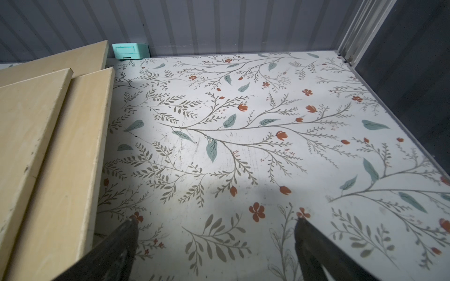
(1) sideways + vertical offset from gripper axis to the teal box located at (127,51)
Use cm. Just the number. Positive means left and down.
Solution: 21.1, -9.3
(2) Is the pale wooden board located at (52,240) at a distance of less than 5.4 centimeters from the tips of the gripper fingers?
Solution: Nope.
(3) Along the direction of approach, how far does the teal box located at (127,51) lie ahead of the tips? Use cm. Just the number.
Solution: 34.2
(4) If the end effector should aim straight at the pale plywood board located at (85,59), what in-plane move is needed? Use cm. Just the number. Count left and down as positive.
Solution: 24.4, -8.0
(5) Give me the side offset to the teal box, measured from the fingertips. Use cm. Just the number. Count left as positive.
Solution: 21.1
